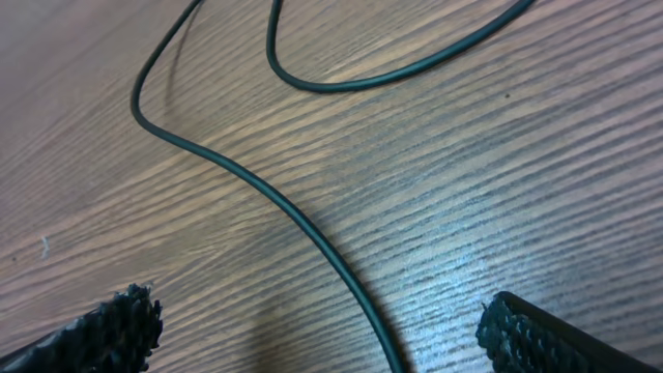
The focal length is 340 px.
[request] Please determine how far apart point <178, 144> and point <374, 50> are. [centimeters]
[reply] 10.5 cm
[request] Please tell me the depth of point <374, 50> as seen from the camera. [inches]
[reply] 6.5 in
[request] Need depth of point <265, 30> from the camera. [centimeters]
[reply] 21.6 cm
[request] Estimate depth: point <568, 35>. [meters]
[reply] 0.126 m
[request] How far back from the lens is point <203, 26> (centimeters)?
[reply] 25.5 cm
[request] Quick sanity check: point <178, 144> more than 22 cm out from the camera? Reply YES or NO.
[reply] NO
